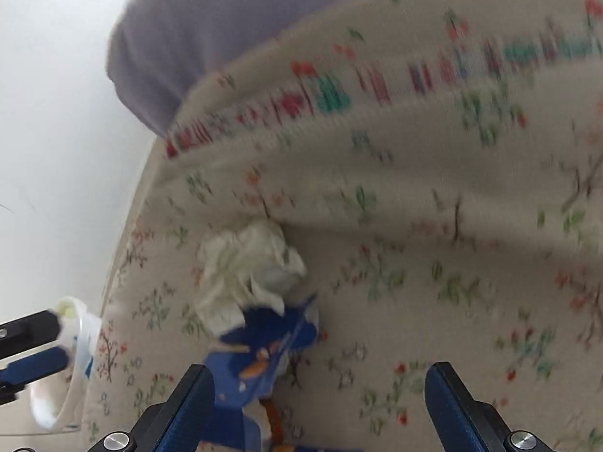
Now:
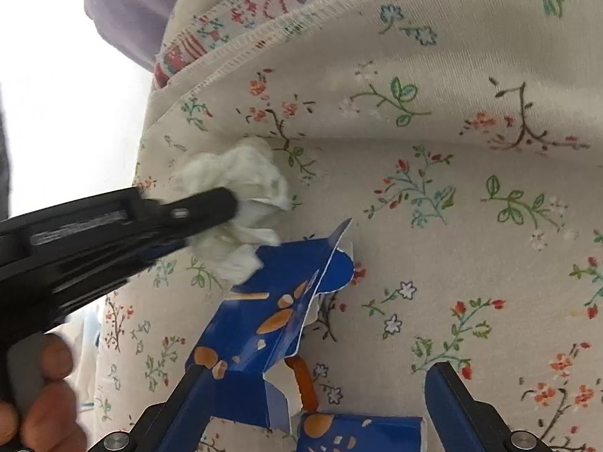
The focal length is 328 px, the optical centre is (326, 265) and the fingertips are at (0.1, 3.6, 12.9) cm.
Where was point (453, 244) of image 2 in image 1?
[400, 316]
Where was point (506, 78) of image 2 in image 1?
[446, 194]
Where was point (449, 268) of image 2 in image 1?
[395, 336]
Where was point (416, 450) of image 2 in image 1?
out of view
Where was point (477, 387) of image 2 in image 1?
[411, 433]
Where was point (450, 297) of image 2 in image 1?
[394, 359]
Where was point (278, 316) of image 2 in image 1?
[256, 365]
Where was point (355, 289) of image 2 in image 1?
[319, 349]
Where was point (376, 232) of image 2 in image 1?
[339, 304]
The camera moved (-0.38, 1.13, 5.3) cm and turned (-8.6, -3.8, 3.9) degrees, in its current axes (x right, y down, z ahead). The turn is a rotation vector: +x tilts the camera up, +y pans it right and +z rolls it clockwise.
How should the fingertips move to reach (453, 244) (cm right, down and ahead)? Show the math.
Same point in image 1: (400, 316)
Lens distortion: too large to triangulate
Estimated depth ≈ 18.7 cm
Right of the camera ≈ 7.6 cm
Down from the camera ≈ -1.3 cm
Offset = (right, down, depth) - fingertips = (7.6, -1.3, 18.7) - (0.1, 3.6, 12.9) = (7.5, -4.9, 5.8) cm
Would closing now pinch that exact spot? no
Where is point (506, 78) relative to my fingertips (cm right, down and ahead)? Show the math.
Same point in image 1: (446, 194)
Lens distortion: too large to triangulate
Estimated depth ≈ 11.0 cm
Right of the camera ≈ 7.9 cm
Down from the camera ≈ -8.2 cm
Offset = (right, down, depth) - fingertips = (7.9, -8.2, 11.0) - (0.1, 3.6, 12.9) = (7.8, -11.8, -1.9) cm
Would closing now pinch that exact spot? no
